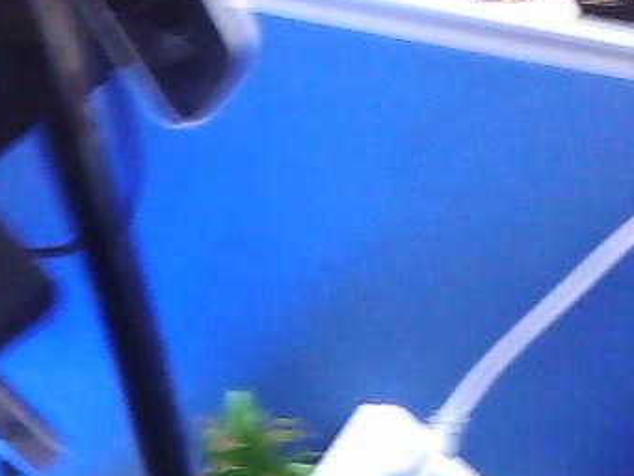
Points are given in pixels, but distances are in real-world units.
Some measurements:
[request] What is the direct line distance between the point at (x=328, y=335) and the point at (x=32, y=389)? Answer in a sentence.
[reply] The segment joining the point at (x=328, y=335) and the point at (x=32, y=389) has a length of 19.4 cm.
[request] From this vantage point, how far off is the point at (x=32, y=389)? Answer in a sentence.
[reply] The camera sees the point at (x=32, y=389) at a depth of 54.0 cm.
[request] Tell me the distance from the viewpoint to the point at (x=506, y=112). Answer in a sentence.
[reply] From the lens, the point at (x=506, y=112) is about 49.6 cm away.
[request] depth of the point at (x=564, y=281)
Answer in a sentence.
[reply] The distance between the camera and the point at (x=564, y=281) comes out to 55.1 cm.
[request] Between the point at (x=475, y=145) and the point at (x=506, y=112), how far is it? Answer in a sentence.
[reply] Measured in 3D, the distance from the point at (x=506, y=112) to the point at (x=475, y=145) is 2.6 cm.
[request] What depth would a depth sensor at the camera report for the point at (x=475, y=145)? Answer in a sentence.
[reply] Along the camera's viewing axis, the point at (x=475, y=145) is 50.4 cm out.
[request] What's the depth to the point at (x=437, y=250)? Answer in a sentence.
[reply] From the lens, the point at (x=437, y=250) is about 53.0 cm away.
